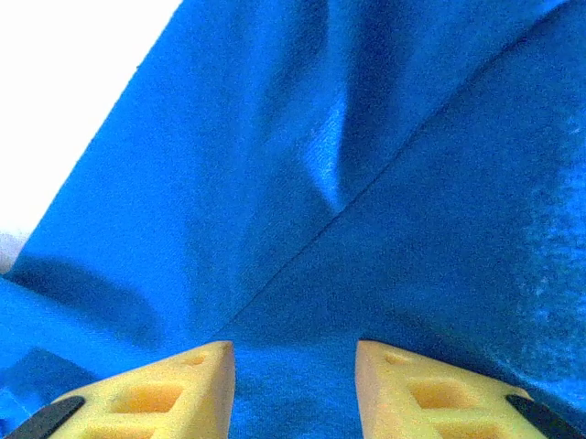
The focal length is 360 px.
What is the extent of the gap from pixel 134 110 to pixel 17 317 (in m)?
0.089

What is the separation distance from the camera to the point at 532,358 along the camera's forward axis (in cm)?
7.4

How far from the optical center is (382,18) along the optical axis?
0.072 metres

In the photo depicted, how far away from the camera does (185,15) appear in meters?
0.093

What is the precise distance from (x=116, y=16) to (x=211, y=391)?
115mm

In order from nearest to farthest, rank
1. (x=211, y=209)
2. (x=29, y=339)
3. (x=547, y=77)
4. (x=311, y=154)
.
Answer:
1. (x=547, y=77)
2. (x=311, y=154)
3. (x=211, y=209)
4. (x=29, y=339)

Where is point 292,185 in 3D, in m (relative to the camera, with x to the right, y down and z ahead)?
(0.000, -0.009, 0.089)

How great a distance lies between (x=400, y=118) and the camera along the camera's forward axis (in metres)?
0.076

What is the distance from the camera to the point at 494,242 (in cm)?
7.3

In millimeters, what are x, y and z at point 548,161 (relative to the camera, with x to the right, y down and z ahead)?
(47, -11, 66)

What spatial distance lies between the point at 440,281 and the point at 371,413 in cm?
3.3

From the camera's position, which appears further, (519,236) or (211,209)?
(211,209)

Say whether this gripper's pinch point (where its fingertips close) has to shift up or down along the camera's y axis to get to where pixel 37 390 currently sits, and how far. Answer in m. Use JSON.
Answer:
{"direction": "down", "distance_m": 0.023}

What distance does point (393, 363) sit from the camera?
3.05 inches

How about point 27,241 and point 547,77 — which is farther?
point 27,241

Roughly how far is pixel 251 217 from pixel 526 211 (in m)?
0.064

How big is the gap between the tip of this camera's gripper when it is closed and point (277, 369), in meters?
0.015

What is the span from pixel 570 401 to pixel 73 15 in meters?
0.176

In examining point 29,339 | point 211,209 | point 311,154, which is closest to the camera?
point 311,154

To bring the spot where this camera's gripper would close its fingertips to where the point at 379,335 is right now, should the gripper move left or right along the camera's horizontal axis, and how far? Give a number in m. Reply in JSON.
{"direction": "right", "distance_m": 0.021}

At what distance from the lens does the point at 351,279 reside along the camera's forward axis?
0.293 feet

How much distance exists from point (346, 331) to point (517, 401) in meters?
0.040

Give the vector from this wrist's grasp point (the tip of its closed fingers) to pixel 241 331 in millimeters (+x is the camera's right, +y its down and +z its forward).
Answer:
(-16, -3, 13)

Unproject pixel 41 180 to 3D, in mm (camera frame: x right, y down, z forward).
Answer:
(-106, -18, 151)

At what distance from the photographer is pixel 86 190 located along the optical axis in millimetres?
127

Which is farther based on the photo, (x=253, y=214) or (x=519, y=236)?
(x=253, y=214)

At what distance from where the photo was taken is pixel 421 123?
0.244 ft
